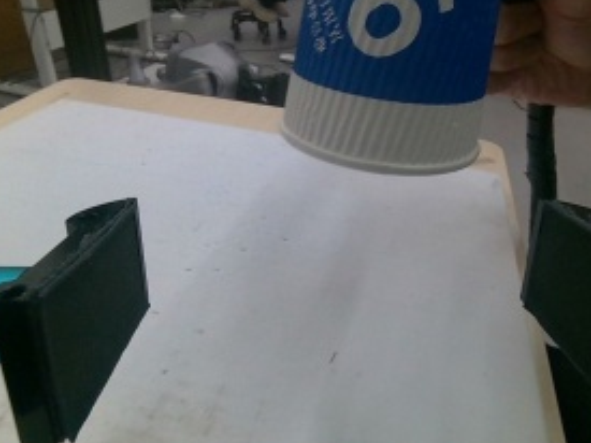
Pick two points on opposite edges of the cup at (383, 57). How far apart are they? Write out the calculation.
True span ≈ 6.5 cm
Opposite edges: (298, 45), (489, 73)
Span in the image = √((489 − 298)² + (73 − 45)²) = 193 px
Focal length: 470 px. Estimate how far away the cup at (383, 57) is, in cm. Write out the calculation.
Distance = focal length × true span / span in the image = 470 × 6.5 / 193 = 15.8 cm
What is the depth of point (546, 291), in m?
0.093
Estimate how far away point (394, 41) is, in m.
0.143
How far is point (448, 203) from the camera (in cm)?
40.9
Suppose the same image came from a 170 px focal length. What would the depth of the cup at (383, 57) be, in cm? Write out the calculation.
Distance = focal length × true span / span in the image = 170 × 6.5 / 193 = 5.7 cm
